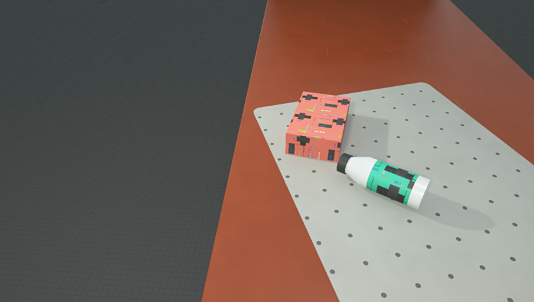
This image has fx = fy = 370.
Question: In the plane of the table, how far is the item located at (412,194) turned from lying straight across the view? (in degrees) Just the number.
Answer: 35

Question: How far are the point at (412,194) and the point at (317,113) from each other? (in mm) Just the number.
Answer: 212

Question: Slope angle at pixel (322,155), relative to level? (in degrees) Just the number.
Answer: 90

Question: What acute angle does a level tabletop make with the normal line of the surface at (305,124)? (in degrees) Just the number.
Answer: 90

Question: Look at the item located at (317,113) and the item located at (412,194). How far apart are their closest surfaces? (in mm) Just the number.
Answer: 14

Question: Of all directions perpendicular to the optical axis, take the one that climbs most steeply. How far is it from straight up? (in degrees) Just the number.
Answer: 38

